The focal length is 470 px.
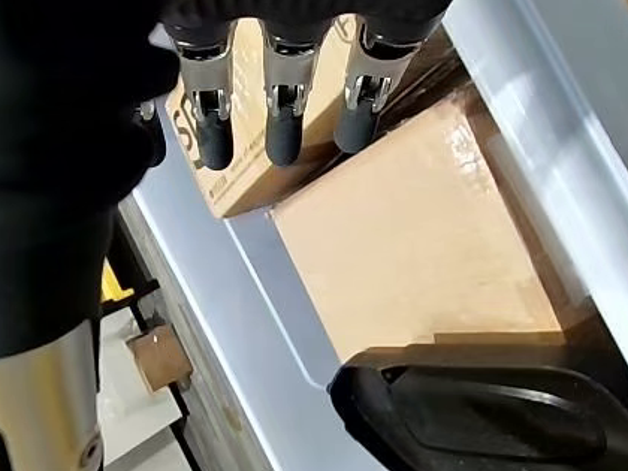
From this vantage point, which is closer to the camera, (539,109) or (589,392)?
(539,109)

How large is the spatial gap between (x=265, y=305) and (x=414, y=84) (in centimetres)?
29.5

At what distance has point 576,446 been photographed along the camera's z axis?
29.2 centimetres

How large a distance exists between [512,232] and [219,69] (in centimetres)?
20.3

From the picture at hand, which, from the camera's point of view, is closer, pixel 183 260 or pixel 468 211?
pixel 468 211

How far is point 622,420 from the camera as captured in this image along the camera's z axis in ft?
0.853

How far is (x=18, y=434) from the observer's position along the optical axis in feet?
0.219

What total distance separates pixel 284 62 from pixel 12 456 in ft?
0.376

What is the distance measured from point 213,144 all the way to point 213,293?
349 mm

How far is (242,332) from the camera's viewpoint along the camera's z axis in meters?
0.503

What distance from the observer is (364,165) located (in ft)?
1.112

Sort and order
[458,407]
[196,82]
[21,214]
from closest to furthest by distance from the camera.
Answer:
1. [21,214]
2. [196,82]
3. [458,407]

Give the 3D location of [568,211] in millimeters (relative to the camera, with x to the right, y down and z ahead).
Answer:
(92, -9, 185)

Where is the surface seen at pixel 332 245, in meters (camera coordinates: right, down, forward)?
(0.015, 0.009, 0.407)

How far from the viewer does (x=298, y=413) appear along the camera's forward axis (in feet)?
1.691

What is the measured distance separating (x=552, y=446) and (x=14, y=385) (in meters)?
0.325

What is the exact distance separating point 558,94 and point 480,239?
126 millimetres

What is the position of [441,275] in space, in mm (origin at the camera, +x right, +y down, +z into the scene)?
(85, 27, 330)

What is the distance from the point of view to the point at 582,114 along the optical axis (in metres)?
0.182

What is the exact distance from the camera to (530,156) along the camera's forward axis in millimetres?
184

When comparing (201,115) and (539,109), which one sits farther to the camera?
(539,109)

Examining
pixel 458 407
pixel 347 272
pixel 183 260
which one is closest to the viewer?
pixel 458 407

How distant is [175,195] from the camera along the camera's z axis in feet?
1.611
